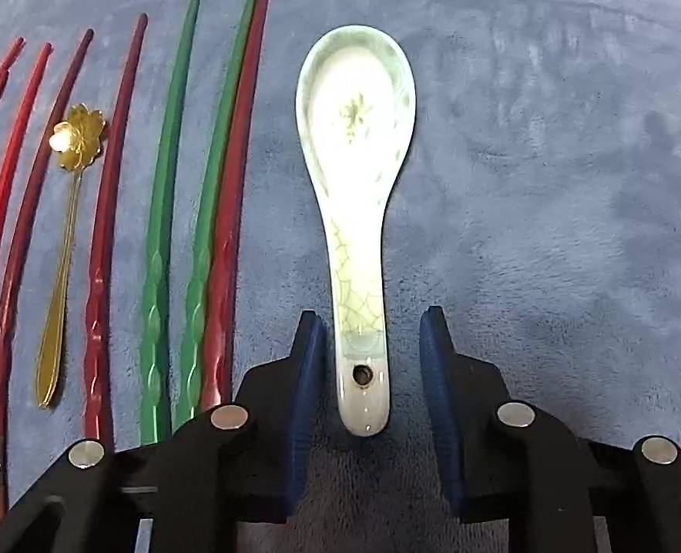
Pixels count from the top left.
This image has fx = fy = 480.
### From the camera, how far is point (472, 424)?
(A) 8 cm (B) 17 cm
(A) 8 cm

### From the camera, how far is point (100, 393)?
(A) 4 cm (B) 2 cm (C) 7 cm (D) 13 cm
(D) 13 cm

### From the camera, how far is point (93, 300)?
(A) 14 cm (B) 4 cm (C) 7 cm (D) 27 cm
(A) 14 cm

